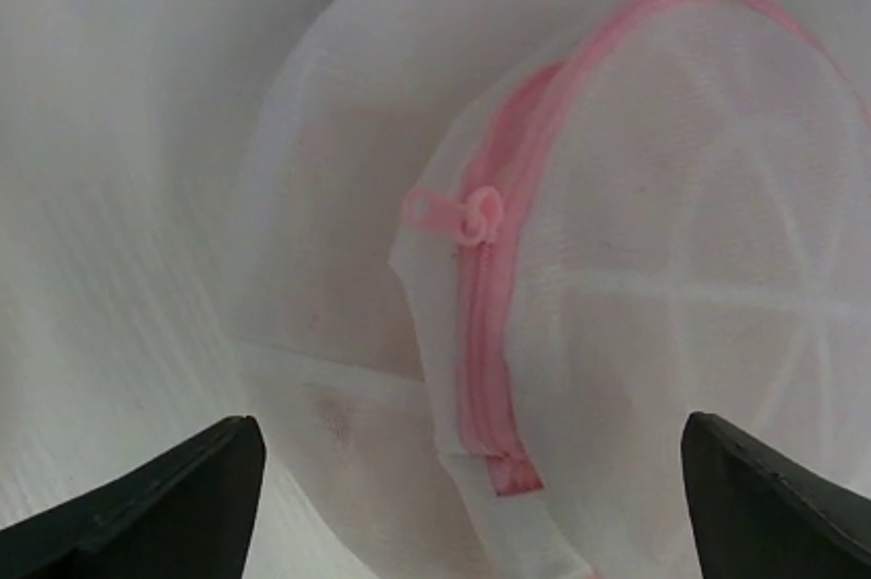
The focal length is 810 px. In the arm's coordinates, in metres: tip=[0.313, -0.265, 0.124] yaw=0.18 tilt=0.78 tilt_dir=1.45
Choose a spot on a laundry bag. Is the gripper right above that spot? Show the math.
Laundry bag: pixel (491, 315)
Where the gripper would land: (456, 424)
Error right in the picture: about 0.006 m
Error up in the picture: about 0.022 m
Picture right, in the arm's axes = (cos(yaw), sin(yaw)) = (cos(0.18), sin(0.18)) = (0.984, 0.179)
Picture up, in the arm's axes = (-sin(yaw), cos(yaw)) = (-0.179, 0.984)
Move = error right * picture right + error up * picture up = 0.006 * (0.984, 0.179) + 0.022 * (-0.179, 0.984) = (0.002, 0.023) m
New position = tip + move = (0.313, -0.265) + (0.002, 0.023) = (0.315, -0.242) m
Distance to move = sqrt(0.002^2 + 0.023^2) = 0.023 m
Lined up (within 0.02 m)? 0.023 >= 0.02, so no
